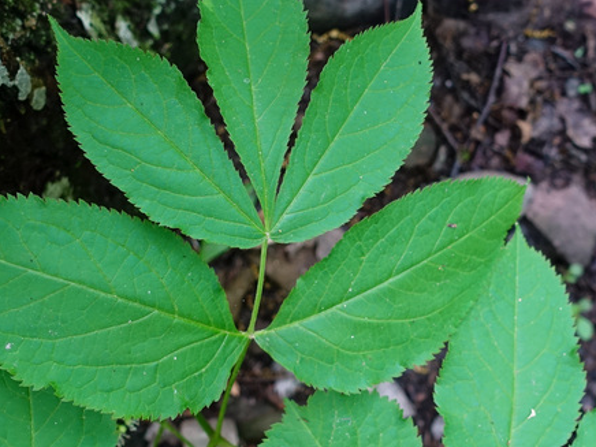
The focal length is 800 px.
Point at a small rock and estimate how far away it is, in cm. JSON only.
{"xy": [567, 220], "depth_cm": 45.1}
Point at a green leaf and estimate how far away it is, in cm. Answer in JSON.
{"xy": [78, 301], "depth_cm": 22.9}
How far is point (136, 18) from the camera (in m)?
0.324
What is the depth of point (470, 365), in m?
0.246
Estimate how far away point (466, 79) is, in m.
0.451
